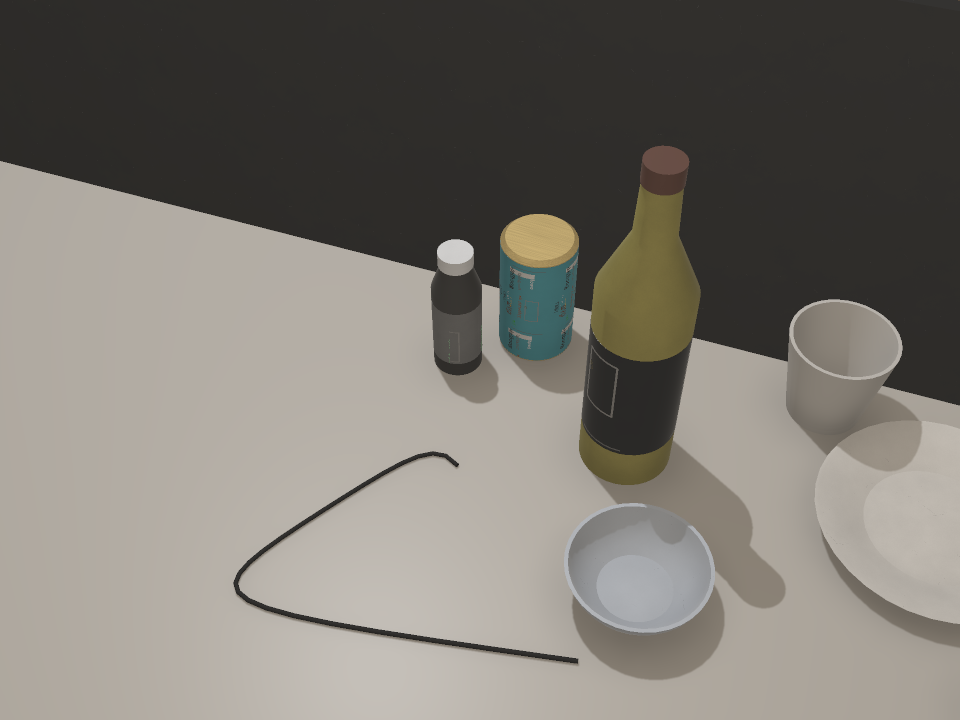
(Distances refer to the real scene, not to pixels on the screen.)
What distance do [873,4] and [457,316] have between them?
21.53 inches

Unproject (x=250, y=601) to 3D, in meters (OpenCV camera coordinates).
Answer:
(-0.172, 0.181, 0.859)

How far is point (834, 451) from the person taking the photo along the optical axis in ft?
3.057

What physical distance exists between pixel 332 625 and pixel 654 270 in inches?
13.77

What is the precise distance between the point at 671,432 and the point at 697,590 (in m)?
0.130

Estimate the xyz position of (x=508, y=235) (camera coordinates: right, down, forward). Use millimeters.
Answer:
(24, -104, 956)

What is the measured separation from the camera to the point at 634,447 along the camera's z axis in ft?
2.942

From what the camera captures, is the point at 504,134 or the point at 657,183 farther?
the point at 504,134

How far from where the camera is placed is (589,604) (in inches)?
33.19

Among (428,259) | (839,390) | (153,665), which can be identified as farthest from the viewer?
(428,259)

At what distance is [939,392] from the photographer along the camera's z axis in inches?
57.64

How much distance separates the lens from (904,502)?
916mm

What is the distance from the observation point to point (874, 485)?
36.51 inches

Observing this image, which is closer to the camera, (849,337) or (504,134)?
(849,337)

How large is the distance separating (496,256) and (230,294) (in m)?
0.559

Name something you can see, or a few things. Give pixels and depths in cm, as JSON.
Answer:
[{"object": "cup", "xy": [839, 351], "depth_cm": 98.2}, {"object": "bottle", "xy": [641, 333], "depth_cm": 80.2}]

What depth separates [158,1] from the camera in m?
1.464

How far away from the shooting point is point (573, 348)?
1.036 metres
